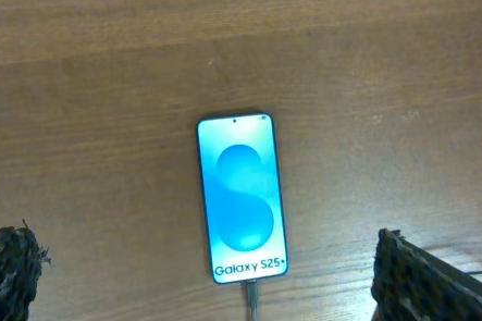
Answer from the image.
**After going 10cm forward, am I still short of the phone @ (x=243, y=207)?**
yes

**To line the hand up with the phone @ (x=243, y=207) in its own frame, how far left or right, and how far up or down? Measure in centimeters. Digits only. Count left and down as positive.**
(-2.8, 14.6)

